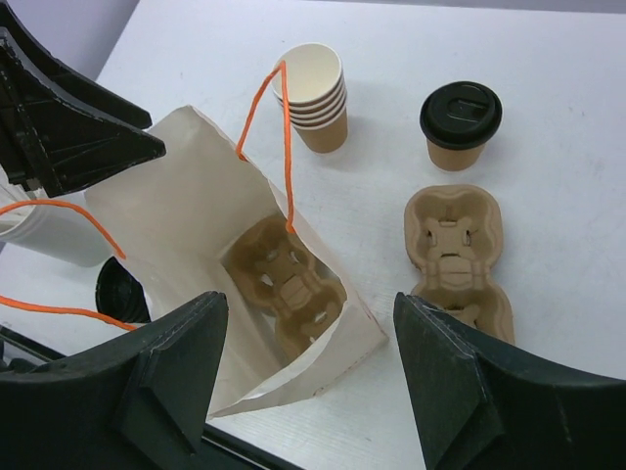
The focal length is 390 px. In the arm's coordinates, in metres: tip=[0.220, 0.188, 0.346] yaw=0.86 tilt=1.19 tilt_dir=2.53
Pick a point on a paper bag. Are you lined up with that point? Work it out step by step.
Paper bag: at (177, 210)
Going straight down, the gripper lands at: (375, 333)
Gap right in the picture ≈ -0.176 m
Gap up in the picture ≈ 0.111 m
Picture right, in the arm's axes = (cos(yaw), sin(yaw)) = (cos(0.86), sin(0.86)) = (0.652, 0.758)
Picture up, in the arm's axes = (-sin(yaw), cos(yaw)) = (-0.758, 0.652)
Move = gap right × picture right + gap up × picture up = -0.176 × (0.652, 0.758) + 0.111 × (-0.758, 0.652) = (-0.199, -0.061) m
New position = tip + move = (0.220, 0.188) + (-0.199, -0.061) = (0.021, 0.127) m
Distance to move = √((-0.199)² + (-0.061)²) = 0.208 m
Lined up (within 0.02 m)? 0.208 ≥ 0.02, so no
